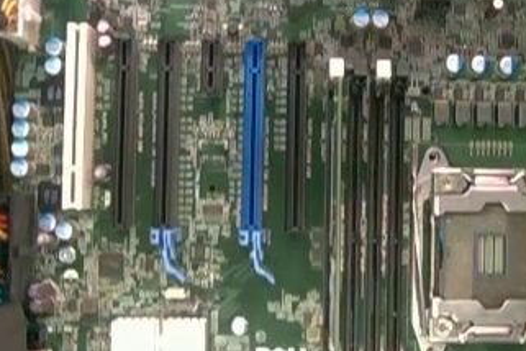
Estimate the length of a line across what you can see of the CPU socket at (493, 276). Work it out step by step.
Real span ~ 8.4 cm
Endpoints: (493, 169), (493, 343)
Span in the image = 343 - 169 = 174 px
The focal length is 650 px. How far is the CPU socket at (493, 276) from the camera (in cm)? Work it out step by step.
Distance from the camera = focal length * real span / span in the image = 650 * 8.4 / 174 = 31.4 cm
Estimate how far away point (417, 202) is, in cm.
31.2
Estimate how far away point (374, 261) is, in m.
0.312
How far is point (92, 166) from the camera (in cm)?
30.7
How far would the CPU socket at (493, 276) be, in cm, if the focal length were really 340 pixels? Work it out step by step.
Distance from the camera = focal length * real span / span in the image = 340 * 8.4 / 174 = 16.4 cm
